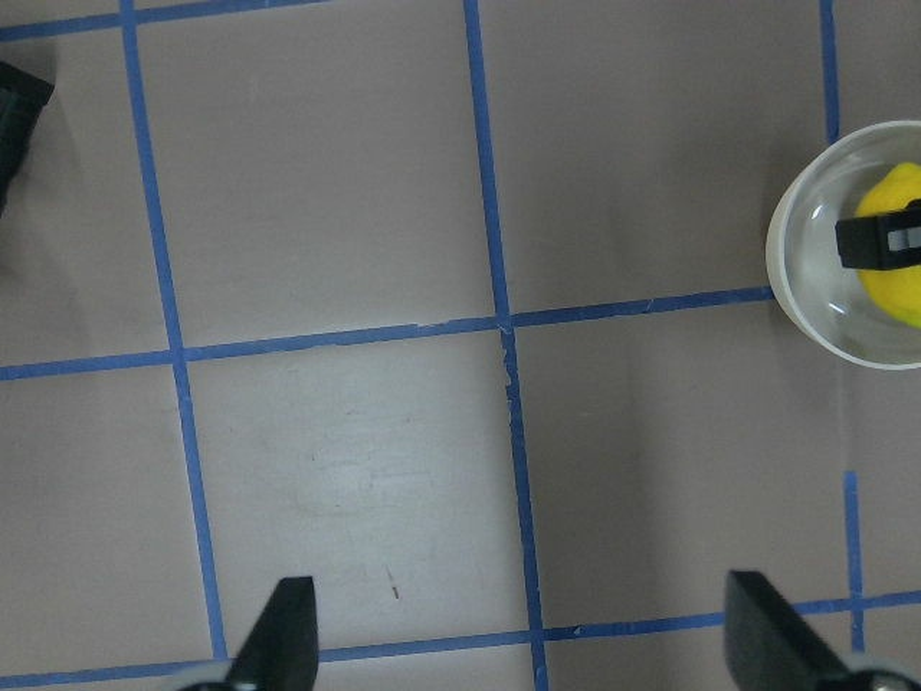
Q1. tcp to the lemon along the approach axis, how far
Report lengths in mm. Just the number.
A1. 275

Q2. What's the end-effector-frame vertical offset between the gripper's line and the lemon, in mm? Just the number. Positive means up.
A2. +65

Q3. Do we move right or left to line up with the lemon?
A3. right

